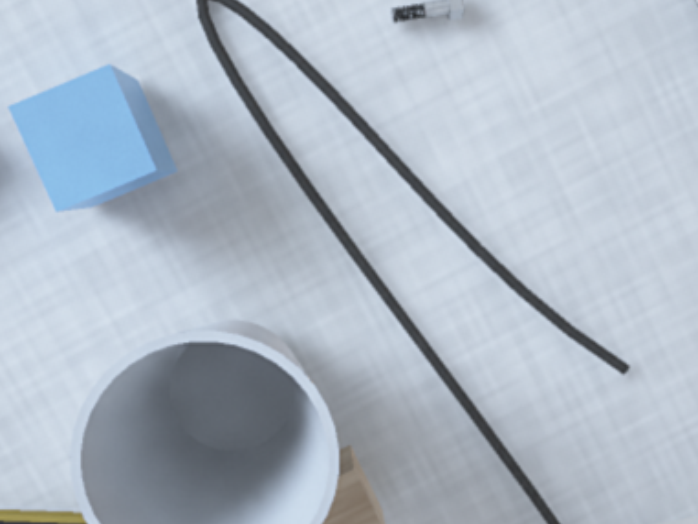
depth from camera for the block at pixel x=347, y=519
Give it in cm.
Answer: approx. 31.6 cm
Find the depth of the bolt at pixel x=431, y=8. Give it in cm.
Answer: approx. 32.2 cm
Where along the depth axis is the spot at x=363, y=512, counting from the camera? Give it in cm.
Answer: approx. 31.6 cm
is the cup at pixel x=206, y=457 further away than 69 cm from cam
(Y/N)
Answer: N
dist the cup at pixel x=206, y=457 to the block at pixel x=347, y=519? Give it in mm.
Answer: approx. 58 mm
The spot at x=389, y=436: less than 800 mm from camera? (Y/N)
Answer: Y
